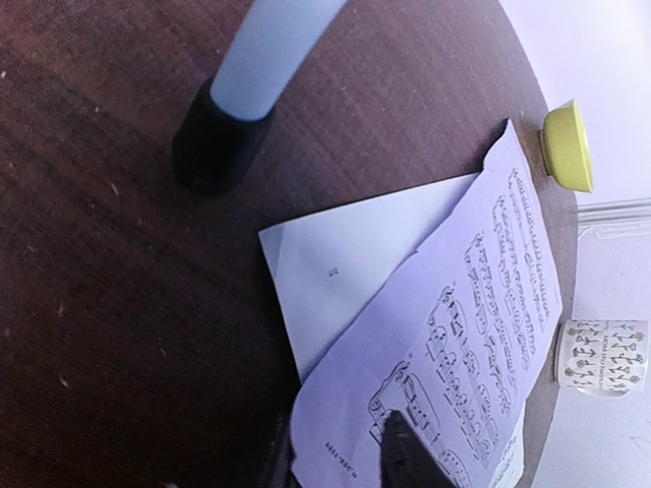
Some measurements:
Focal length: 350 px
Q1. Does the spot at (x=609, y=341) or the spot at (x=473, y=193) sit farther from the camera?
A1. The spot at (x=609, y=341).

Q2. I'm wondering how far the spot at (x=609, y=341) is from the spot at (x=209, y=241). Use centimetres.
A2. 42.6 cm.

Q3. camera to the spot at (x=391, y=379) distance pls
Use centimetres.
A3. 12.6 cm.

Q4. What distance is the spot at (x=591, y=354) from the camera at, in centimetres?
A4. 30.6 cm.

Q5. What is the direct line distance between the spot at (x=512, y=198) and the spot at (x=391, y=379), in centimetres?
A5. 17.2 cm.

